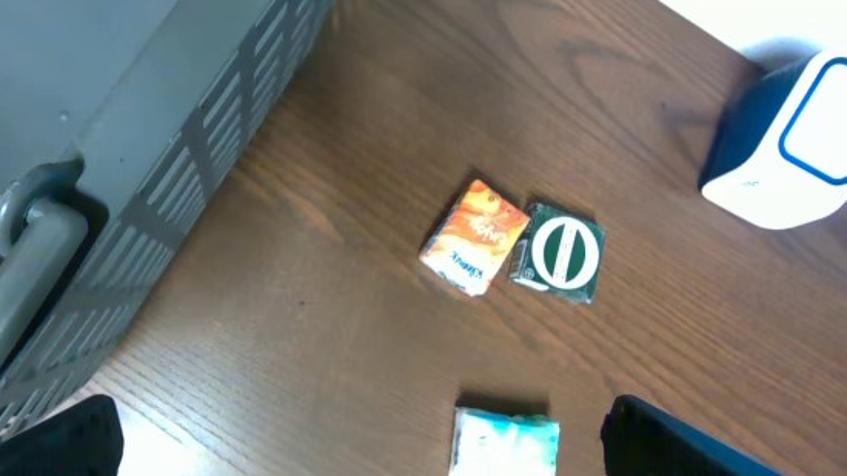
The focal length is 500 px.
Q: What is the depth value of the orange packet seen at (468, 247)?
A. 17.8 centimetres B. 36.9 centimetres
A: B. 36.9 centimetres
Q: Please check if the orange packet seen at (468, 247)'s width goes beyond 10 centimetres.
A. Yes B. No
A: B. No
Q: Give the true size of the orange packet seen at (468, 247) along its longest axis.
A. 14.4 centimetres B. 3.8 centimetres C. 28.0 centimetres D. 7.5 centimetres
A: D. 7.5 centimetres
